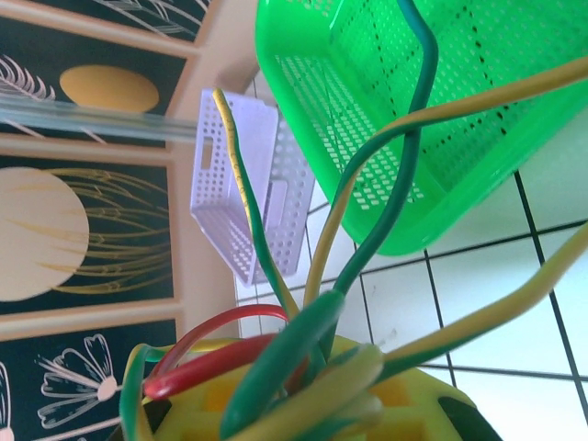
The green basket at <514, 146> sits 183 mm from the camera.
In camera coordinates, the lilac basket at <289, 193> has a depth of 488 mm.
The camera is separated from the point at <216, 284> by 834 mm.
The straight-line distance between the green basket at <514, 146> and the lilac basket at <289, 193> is 327 mm.
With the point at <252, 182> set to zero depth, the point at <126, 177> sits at 117 mm.
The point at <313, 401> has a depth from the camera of 61 mm.
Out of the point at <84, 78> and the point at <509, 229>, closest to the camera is the point at <509, 229>.
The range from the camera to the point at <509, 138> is 187 mm.
